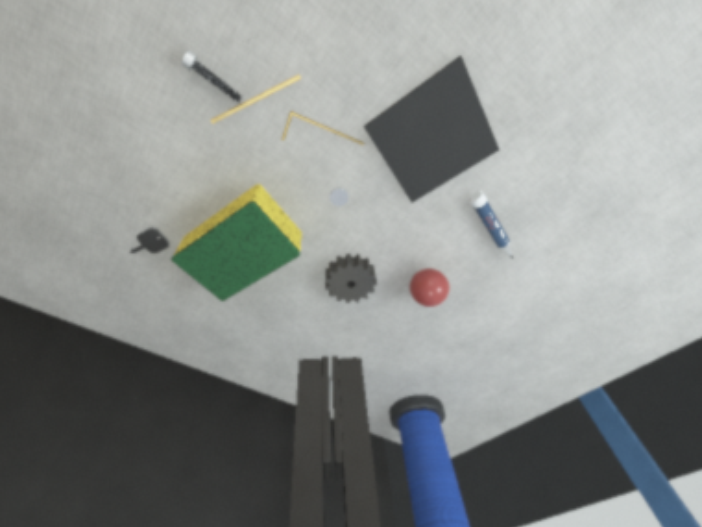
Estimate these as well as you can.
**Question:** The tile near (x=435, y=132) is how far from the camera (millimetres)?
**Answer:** 303 millimetres

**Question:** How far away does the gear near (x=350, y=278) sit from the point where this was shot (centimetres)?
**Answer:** 37.3 centimetres

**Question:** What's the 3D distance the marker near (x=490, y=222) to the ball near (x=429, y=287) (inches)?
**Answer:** 3.4 inches

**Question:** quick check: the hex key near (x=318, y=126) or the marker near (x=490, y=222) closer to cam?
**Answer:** the hex key

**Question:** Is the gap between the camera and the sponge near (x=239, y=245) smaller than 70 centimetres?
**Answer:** yes

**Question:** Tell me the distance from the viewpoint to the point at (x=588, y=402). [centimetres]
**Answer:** 163.3 centimetres

